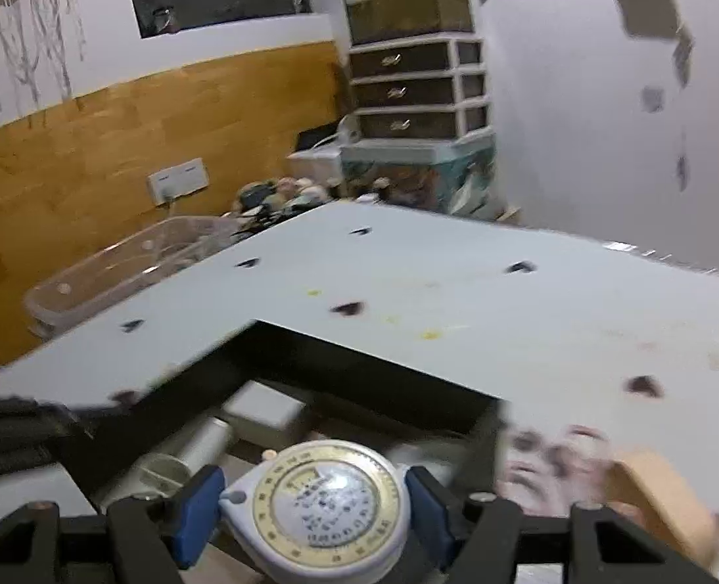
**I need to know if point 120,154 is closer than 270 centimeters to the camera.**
Yes

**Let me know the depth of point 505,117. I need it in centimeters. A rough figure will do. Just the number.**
129

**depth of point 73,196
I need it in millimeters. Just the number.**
1047

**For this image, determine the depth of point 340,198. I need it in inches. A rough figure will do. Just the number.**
54

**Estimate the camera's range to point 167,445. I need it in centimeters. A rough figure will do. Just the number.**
31

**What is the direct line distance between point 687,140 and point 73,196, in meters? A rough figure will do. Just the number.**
1.50

